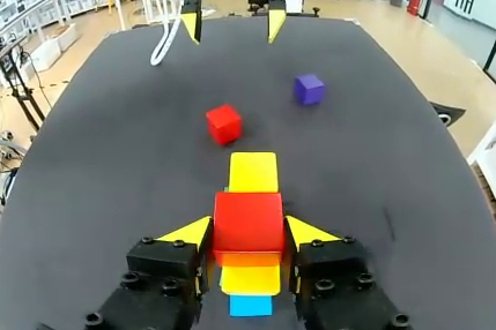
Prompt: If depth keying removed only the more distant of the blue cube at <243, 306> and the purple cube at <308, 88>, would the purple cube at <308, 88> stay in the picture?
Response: No.

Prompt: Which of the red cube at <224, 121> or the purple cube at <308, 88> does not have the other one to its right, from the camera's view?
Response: The purple cube.

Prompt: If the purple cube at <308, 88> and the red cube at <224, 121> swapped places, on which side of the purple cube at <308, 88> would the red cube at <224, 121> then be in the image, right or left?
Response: Right.

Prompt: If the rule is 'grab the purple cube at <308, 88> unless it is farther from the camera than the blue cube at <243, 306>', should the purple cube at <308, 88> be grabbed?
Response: No.

